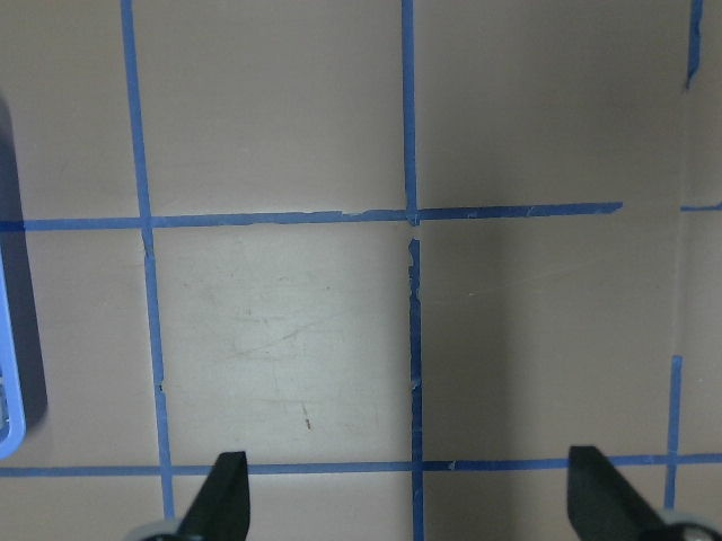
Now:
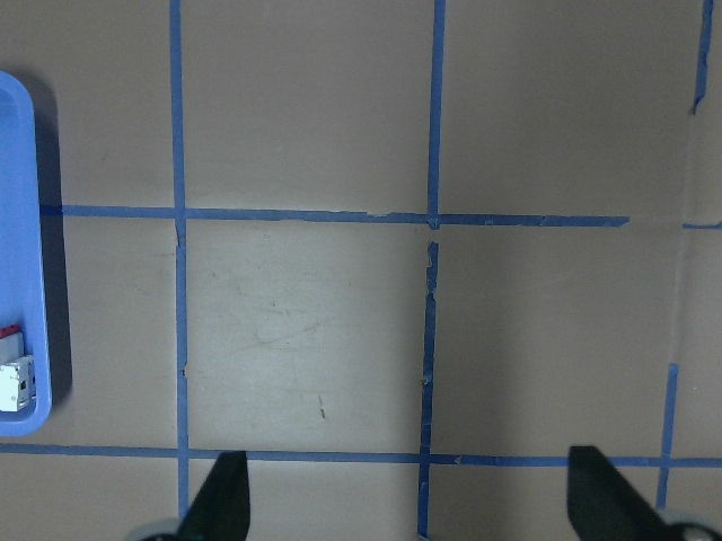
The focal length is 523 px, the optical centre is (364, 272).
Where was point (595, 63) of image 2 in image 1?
[578, 39]
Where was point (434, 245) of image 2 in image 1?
[415, 242]
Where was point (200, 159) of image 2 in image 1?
[163, 164]
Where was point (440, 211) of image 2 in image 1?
[419, 206]
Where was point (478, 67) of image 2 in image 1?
[453, 49]
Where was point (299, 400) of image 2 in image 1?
[282, 411]
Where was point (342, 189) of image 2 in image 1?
[314, 189]
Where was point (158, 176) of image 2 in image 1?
[121, 184]
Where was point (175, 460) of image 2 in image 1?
[158, 478]
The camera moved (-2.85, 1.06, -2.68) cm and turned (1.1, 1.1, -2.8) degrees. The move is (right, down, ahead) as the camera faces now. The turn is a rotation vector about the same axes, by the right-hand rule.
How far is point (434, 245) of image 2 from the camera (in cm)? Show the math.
Same point in image 1: (415, 242)
Lens distortion: small
Without the rotation = (415, 242) rotated by (-1.1, -1.1, 2.8) degrees = (406, 254)
Parallax in x = 406 - 434 = -28 px
Pixels from centre = 406 - 364 = 42 px
Depth = (focal length * move right - pixels from centre * move ahead) / parallax = (523 * (-2.85) - 42 * (-2.68)) / (-28) = (-1490.55 - (-112.56)) / (-28) = -1377.99 / (-28) = 49.2 cm
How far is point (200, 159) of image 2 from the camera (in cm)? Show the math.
Same point in image 1: (163, 164)
Lens distortion: small
Without the rotation = (163, 164) rotated by (-1.1, -1.1, 2.8) degrees = (158, 164)
Parallax in x = 158 - 200 = -42 px
Pixels from centre = 158 - 364 = -206 px
Depth = (focal length * move right - pixels from centre * move ahead) / parallax = (523 * (-2.85) - (-206) * (-2.68)) / (-42) = (-1490.55 - 552.08) / (-42) = -2042.63 / (-42) = 48.6 cm
